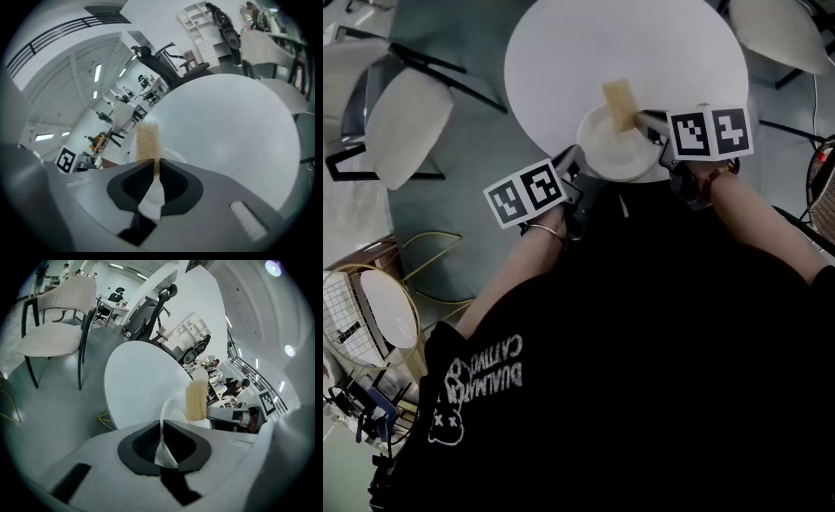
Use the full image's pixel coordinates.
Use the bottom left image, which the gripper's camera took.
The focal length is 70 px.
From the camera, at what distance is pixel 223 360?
3067mm

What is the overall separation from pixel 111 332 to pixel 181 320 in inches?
91.84

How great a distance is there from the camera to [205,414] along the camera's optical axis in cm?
14.8

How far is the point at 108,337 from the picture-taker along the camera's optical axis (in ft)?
3.556

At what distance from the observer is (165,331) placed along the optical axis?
2.416 meters

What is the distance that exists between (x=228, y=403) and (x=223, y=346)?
3244 millimetres

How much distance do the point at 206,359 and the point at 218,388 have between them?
263.5cm

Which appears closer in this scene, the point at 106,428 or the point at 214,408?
the point at 214,408

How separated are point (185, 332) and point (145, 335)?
244.3 centimetres

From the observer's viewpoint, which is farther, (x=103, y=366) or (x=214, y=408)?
(x=103, y=366)

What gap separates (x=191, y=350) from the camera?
2143mm

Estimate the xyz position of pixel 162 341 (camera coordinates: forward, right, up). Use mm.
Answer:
(2554, 45, 1634)

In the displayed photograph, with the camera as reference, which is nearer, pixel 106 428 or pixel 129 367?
pixel 129 367

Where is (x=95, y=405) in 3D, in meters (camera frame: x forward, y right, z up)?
(0.531, -0.591, -0.184)

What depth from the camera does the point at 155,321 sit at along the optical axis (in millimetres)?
566

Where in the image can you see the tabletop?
(137,378)

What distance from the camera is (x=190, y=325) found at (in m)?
2.181

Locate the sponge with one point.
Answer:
[196, 400]

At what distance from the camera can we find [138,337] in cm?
74.0
